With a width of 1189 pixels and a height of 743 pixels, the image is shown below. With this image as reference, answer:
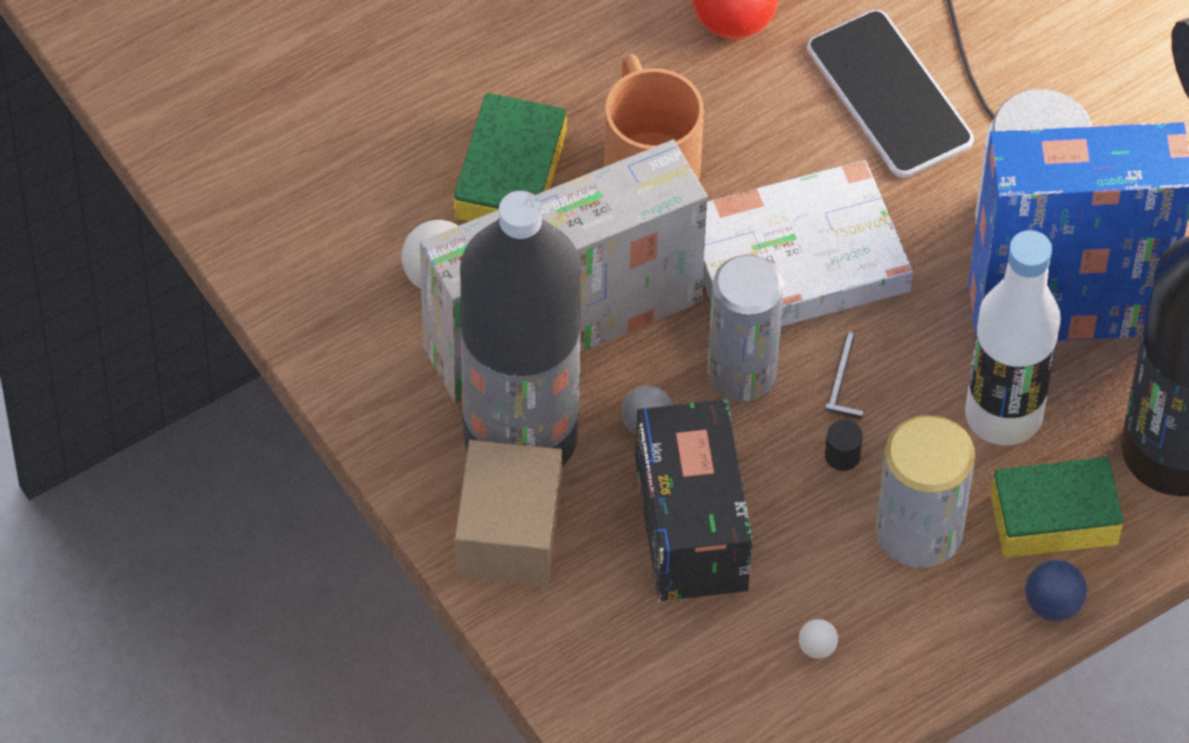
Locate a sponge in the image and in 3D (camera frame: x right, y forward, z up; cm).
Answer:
(1056, 507), at (34.6, 368.6, -10.2)

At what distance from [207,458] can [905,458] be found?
1368mm

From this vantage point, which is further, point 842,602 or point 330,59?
point 330,59

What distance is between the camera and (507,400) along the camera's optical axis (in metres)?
3.633

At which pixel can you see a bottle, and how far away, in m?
(521, 331), 3.549 m

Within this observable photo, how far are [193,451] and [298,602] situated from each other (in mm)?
200

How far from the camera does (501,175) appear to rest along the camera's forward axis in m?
3.841

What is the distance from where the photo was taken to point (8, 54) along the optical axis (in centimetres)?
420.9

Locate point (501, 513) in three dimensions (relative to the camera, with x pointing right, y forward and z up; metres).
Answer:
(-0.069, 3.651, -0.105)

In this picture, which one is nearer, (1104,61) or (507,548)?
(507,548)

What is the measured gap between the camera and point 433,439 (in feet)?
12.313

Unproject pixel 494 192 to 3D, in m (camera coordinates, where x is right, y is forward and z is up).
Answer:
(-0.078, 3.832, 0.139)

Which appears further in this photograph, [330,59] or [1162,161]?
[330,59]

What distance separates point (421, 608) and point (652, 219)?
1.138 meters

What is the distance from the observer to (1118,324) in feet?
12.439

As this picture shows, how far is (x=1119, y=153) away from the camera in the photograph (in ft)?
11.967

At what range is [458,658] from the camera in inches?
185.83

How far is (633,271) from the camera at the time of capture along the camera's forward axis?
3733mm

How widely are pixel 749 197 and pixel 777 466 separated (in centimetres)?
22.9
